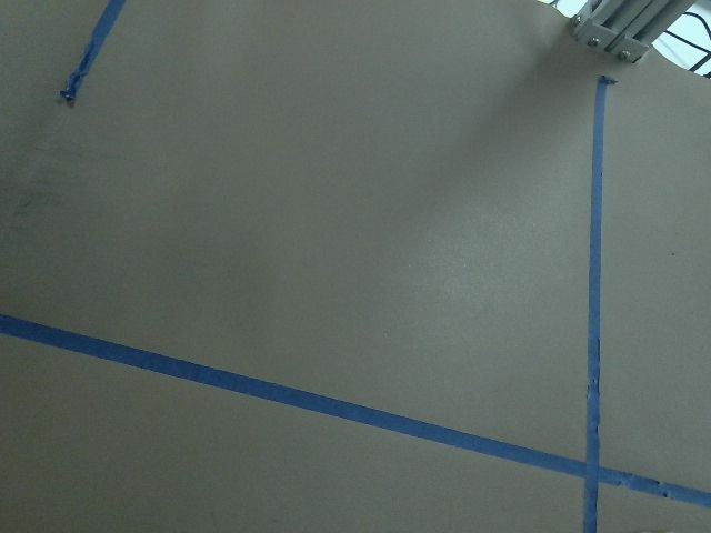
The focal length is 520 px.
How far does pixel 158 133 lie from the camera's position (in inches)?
13.70

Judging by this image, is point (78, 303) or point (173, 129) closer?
point (78, 303)

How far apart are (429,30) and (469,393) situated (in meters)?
0.305

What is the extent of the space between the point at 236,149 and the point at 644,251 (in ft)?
1.090

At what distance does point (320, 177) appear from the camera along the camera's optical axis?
0.369 m

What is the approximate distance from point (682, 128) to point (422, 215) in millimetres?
292

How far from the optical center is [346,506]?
0.298 meters

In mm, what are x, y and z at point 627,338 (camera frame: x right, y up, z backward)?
(203, -52, -388)

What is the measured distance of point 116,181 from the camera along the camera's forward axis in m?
0.330

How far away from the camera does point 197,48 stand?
0.378 m

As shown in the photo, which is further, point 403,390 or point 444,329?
point 444,329

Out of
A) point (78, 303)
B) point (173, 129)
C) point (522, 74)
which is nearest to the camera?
point (78, 303)

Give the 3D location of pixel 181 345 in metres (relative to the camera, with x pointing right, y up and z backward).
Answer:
(-0.103, -0.045, -0.306)

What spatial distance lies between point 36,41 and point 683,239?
518 millimetres

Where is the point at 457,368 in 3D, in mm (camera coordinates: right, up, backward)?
(67, -66, -345)

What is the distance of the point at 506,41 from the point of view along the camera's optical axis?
18.17 inches

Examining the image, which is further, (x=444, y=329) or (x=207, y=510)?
(x=444, y=329)

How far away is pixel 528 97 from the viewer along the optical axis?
0.446 m

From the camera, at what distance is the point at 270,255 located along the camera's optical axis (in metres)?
0.339

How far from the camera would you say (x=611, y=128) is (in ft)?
1.504

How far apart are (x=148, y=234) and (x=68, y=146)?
0.259ft

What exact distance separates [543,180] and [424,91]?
12.0 centimetres

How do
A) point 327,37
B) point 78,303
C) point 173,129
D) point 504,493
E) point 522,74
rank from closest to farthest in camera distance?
point 78,303, point 504,493, point 173,129, point 327,37, point 522,74
